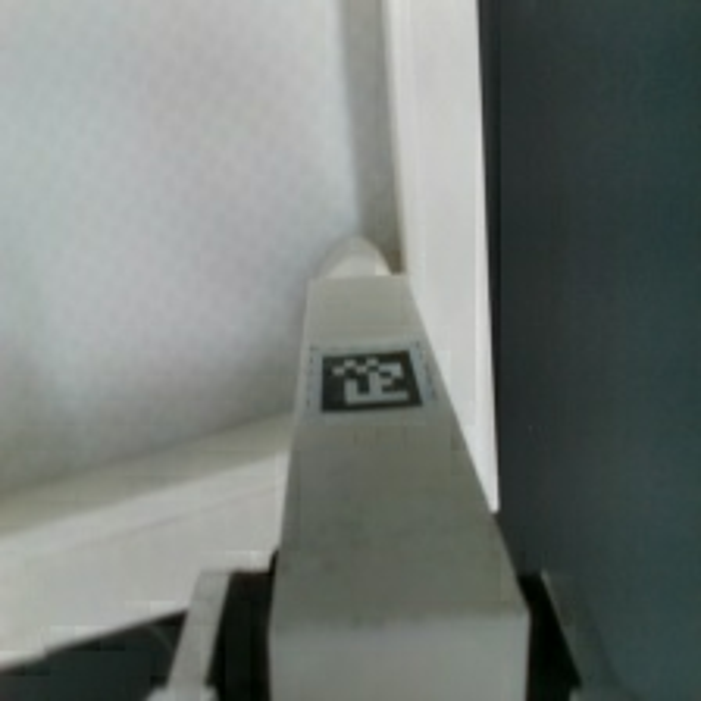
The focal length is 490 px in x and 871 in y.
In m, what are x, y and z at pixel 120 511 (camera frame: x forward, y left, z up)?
(0.177, 0.084, -0.033)

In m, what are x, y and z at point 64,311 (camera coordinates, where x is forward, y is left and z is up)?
(0.191, 0.112, 0.007)

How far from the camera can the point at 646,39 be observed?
0.187 metres

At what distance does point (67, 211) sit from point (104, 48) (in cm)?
3.7

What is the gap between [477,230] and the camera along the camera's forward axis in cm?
16.6

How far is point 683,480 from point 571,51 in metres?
0.118

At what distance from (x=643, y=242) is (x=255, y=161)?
15.4cm

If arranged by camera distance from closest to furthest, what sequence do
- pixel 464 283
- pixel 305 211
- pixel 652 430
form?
1. pixel 464 283
2. pixel 305 211
3. pixel 652 430

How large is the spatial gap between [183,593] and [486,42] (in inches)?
6.29

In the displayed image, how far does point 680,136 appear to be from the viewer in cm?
19.3

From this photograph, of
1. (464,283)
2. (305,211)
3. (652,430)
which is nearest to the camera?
(464,283)

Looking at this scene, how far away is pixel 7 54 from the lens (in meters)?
0.176

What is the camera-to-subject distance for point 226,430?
199mm

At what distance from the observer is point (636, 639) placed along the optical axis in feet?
0.746

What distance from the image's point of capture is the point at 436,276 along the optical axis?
0.553ft

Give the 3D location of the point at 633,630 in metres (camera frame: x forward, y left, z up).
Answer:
(0.227, -0.127, -0.073)

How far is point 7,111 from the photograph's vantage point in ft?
0.587

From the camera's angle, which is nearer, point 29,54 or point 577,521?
point 29,54

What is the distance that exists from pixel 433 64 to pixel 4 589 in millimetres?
185

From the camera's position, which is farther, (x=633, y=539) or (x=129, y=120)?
(x=633, y=539)

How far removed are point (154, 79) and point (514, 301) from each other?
0.146 m

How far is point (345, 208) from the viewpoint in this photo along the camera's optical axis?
19.0 centimetres

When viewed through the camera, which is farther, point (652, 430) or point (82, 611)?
point (652, 430)
